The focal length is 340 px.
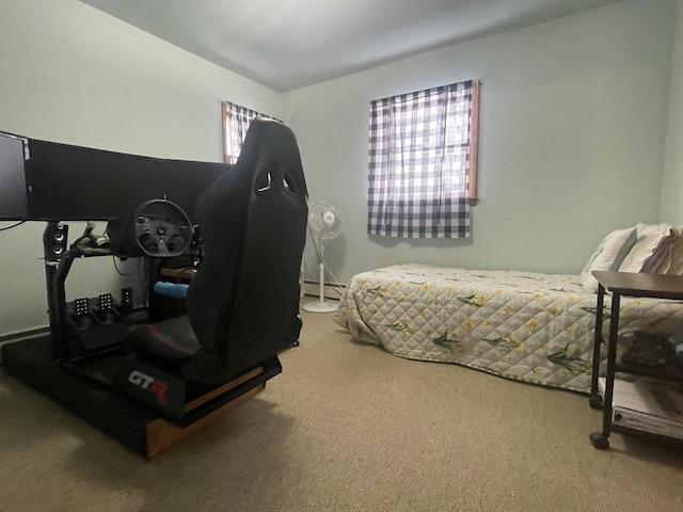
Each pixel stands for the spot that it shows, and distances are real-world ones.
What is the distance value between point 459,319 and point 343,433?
106 cm

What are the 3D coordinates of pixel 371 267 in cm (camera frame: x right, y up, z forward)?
(33, -12, 363)

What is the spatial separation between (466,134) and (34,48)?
324 centimetres

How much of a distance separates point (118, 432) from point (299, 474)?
0.72 m

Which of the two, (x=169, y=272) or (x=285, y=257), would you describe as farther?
(x=169, y=272)

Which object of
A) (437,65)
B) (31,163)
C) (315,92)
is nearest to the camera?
(31,163)

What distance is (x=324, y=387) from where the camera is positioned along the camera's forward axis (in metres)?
1.87

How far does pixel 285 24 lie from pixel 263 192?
7.51 ft

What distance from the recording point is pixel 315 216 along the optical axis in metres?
3.40

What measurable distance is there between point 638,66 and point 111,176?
3699mm

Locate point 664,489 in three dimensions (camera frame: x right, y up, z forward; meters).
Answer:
(1.10, -0.80, 1.15)

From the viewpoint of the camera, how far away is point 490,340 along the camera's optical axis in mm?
2033

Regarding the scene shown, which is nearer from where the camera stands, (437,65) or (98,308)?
(98,308)

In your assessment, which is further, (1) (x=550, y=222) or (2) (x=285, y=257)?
(1) (x=550, y=222)

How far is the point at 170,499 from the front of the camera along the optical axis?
1099 mm

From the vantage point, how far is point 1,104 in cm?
211

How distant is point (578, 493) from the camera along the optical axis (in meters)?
1.13

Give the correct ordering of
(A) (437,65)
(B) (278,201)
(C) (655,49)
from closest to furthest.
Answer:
(B) (278,201)
(C) (655,49)
(A) (437,65)

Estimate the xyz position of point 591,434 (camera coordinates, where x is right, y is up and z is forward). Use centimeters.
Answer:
(105, -75, 140)

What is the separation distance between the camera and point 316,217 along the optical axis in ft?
11.1

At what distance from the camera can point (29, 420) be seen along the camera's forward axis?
5.01 ft

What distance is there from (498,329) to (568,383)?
1.41ft

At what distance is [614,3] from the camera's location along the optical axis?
2.39m
